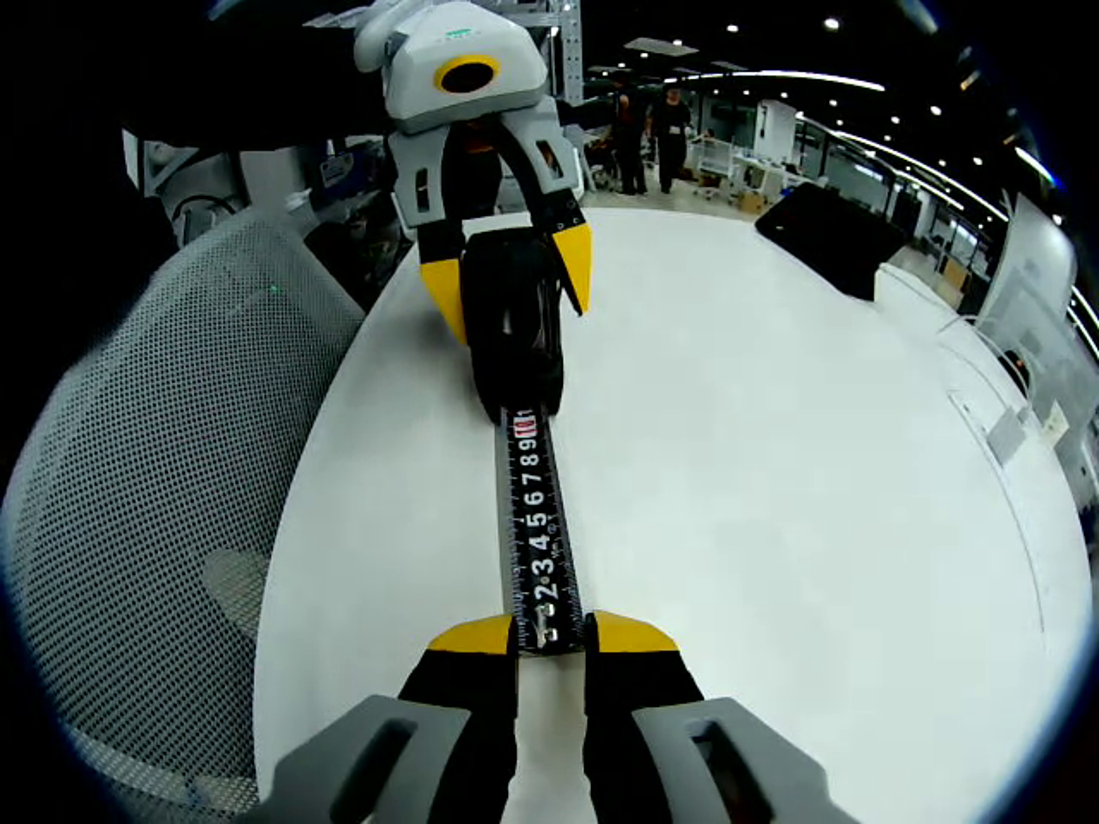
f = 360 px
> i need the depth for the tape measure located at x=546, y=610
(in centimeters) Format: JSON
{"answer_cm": 11.6}
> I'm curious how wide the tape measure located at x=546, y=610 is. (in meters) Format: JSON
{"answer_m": 0.023}
